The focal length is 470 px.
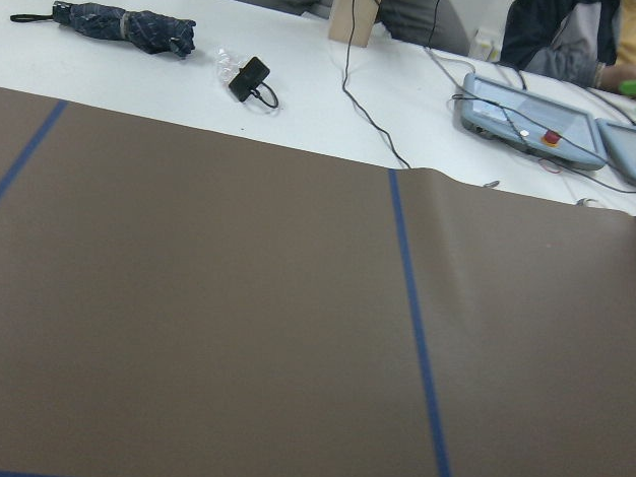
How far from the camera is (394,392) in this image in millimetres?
380

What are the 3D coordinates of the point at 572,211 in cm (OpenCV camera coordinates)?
(29.2, -3.1, 54.1)

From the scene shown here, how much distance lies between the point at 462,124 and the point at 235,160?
45.7 cm

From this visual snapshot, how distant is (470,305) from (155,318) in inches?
11.13

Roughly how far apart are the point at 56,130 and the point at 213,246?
24.7cm

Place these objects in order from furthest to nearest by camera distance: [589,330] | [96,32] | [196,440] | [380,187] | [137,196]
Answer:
[96,32] → [380,187] → [137,196] → [589,330] → [196,440]

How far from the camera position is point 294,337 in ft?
1.32

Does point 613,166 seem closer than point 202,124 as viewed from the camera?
No

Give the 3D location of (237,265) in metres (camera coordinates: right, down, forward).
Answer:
(-0.075, 0.025, 0.442)

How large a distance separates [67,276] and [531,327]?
419 mm

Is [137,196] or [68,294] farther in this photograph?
[137,196]

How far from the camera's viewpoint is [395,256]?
1.543ft

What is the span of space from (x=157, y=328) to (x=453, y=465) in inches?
10.05

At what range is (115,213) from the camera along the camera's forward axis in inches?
18.30

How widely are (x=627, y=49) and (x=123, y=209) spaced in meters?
1.19

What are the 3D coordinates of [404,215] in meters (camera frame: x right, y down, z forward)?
(0.093, -0.025, 0.507)

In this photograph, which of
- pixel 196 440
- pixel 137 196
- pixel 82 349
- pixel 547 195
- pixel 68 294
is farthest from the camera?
pixel 547 195

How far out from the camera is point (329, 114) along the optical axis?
0.79m

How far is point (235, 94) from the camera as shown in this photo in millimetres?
787

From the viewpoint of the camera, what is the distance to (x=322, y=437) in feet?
1.15

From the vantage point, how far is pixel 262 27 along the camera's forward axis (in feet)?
3.12

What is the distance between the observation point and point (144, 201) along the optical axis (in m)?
0.48
